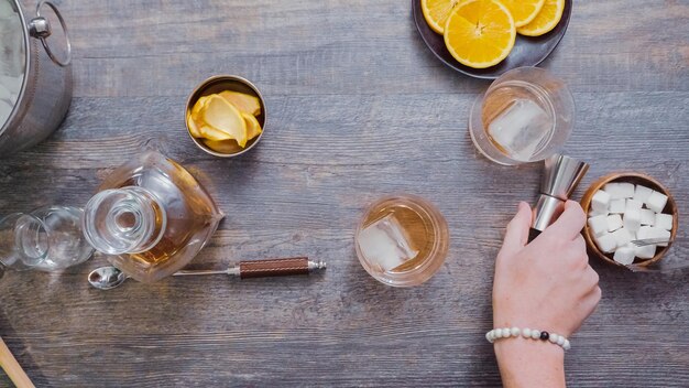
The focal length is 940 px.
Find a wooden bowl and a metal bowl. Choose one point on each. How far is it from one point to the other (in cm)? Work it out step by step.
Wooden bowl: pixel (635, 181), depth: about 84.8 cm
Metal bowl: pixel (221, 87), depth: about 84.3 cm
Difference in the image plane: about 38.2 cm
Depth difference = 84.8 - 84.3 = 0.5 cm
Total distance = sqrt(difference in the image plane^2 + depth difference^2) = sqrt(38.2^2 + 0.5^2) = 38.2 cm
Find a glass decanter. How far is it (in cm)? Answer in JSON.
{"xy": [151, 217], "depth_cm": 75.3}
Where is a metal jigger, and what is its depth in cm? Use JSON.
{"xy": [556, 190], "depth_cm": 84.7}
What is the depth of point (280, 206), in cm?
86.6
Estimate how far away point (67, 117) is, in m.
0.87
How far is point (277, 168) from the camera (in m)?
0.87
